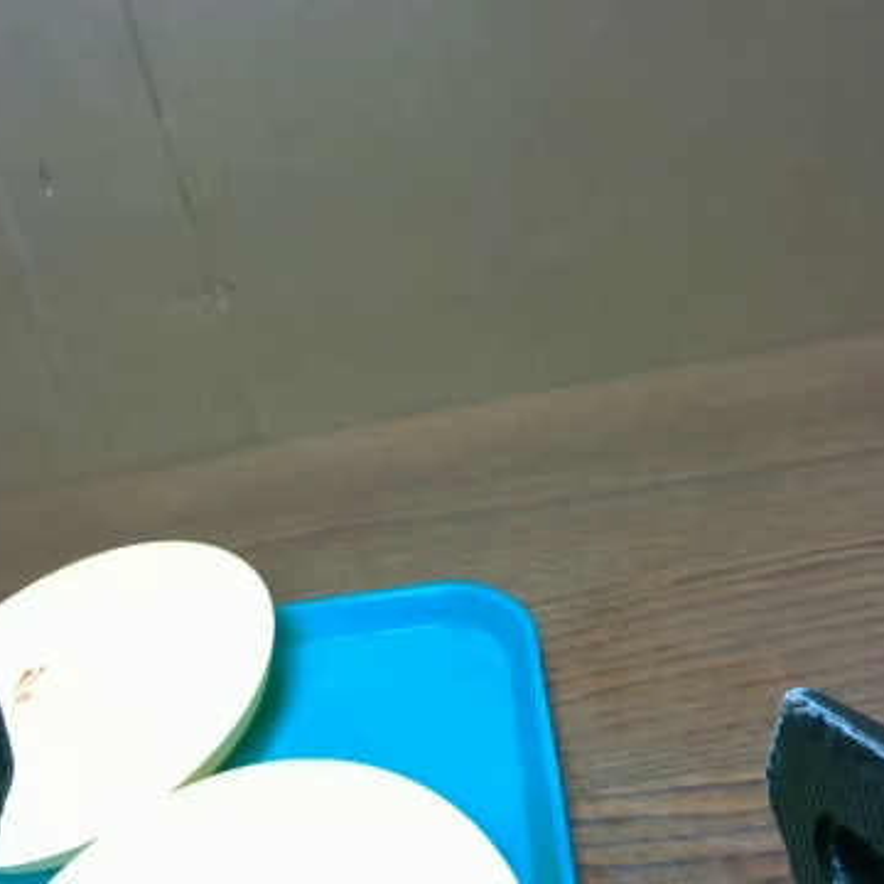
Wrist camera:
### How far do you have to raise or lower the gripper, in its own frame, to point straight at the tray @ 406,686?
down 18.0cm

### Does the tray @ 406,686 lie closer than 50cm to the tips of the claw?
yes

